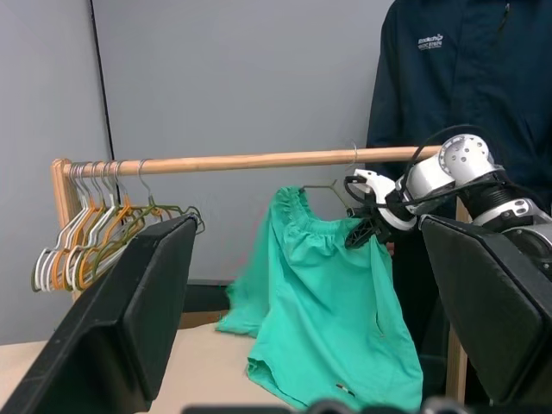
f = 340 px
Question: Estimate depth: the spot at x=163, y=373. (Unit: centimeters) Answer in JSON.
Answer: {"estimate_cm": 7.8}

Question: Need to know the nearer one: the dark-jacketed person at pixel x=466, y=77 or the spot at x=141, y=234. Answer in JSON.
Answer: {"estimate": "spot at x=141, y=234"}

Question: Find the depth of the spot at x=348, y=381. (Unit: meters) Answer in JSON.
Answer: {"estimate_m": 0.467}

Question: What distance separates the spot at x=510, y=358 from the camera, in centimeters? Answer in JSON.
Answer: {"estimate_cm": 6.8}

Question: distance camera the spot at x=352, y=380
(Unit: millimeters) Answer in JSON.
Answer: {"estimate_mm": 470}

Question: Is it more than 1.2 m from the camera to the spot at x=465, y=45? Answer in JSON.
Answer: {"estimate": false}

